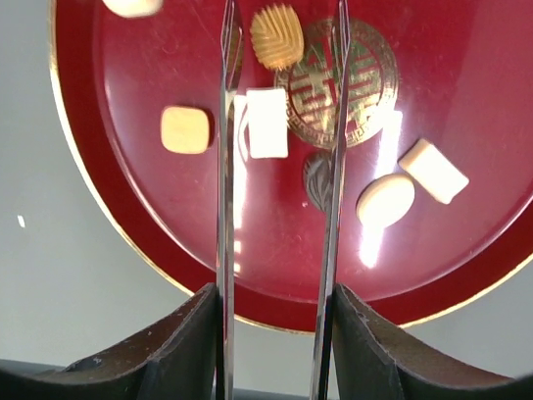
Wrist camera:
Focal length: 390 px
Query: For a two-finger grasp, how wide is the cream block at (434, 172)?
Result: I'd say 20 mm.
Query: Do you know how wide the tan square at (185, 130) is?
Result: I'd put it at 29 mm.
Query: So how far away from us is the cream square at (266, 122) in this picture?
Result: The depth is 213 mm.
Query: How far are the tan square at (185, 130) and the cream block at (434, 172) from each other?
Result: Close to 146 mm.
